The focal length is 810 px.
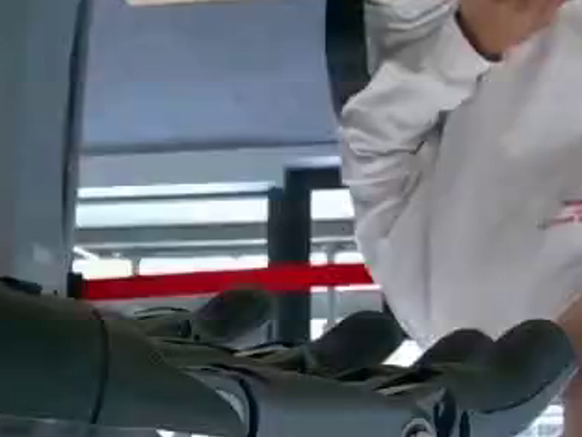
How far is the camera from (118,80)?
111.83 inches

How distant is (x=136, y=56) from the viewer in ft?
8.687

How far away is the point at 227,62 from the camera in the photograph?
2686mm

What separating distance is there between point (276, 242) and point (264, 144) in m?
0.467

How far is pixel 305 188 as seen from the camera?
12.216 ft

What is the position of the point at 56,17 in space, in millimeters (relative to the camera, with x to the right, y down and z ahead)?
(-414, -359, 1438)

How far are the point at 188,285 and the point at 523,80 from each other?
903 millimetres

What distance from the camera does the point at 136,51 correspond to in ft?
8.540

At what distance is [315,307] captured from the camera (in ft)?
11.623

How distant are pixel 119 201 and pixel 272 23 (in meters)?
1.755

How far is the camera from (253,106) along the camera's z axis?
3.082 meters

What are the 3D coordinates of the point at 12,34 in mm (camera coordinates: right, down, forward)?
(-452, -302, 1325)

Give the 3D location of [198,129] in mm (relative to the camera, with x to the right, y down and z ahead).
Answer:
(-377, -373, 3337)

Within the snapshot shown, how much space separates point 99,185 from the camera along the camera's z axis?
3.762 m

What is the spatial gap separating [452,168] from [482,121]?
6.4cm

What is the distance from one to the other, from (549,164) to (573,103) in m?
0.076

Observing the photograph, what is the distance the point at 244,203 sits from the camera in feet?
12.509
